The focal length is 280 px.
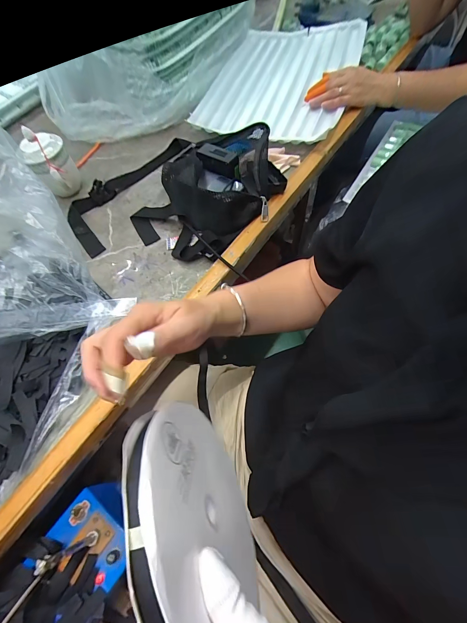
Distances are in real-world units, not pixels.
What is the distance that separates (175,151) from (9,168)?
321 millimetres

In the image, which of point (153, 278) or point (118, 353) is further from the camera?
point (153, 278)

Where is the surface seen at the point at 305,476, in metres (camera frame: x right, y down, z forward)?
(0.067, 0.154, 0.262)

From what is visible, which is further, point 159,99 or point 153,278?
point 159,99

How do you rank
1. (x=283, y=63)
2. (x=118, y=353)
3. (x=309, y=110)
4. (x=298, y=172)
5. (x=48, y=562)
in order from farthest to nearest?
(x=283, y=63) → (x=309, y=110) → (x=298, y=172) → (x=48, y=562) → (x=118, y=353)

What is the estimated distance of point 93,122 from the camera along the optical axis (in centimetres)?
62.6

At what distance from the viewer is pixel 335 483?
0.765ft

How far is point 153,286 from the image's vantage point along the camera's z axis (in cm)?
47.8

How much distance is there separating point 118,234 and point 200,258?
0.18m

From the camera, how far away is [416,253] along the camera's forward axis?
18.4 centimetres

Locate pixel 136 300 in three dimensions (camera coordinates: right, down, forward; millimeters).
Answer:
(-159, -17, 461)

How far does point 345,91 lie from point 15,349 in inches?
31.37

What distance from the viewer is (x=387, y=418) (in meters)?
0.18

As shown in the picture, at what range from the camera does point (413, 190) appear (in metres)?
0.19

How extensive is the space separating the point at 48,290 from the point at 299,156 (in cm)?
54.1

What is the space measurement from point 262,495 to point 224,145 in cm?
59.5

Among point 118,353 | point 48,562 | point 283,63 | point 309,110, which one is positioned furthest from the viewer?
point 283,63

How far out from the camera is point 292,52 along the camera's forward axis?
786 millimetres

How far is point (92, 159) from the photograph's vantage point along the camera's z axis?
64.6cm

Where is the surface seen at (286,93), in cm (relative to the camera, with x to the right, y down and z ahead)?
(12.7, -51.9, 66.7)

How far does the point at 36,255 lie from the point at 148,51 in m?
0.51

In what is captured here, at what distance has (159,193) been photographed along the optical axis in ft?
1.88

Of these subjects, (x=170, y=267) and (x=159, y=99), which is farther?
(x=159, y=99)
